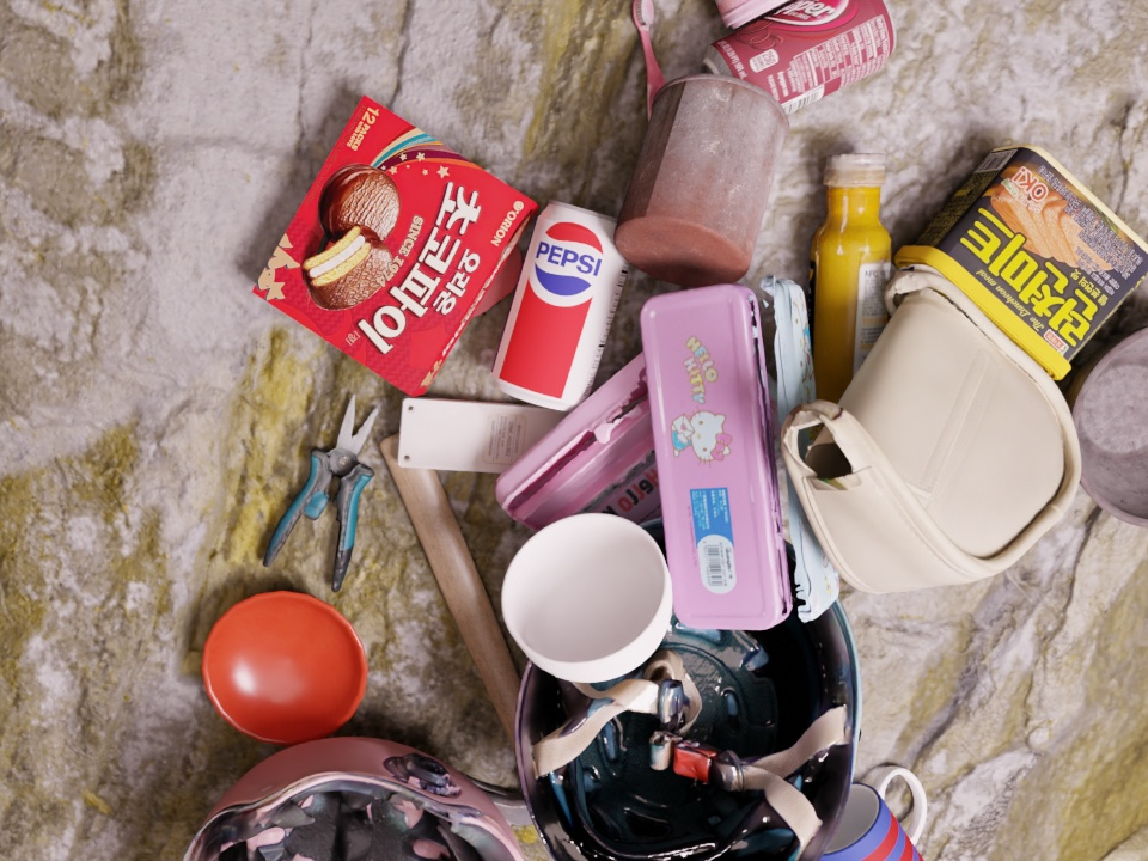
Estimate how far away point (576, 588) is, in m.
0.66
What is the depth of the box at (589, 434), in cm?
78.1
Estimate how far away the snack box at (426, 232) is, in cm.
74.8
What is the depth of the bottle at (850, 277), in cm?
75.9
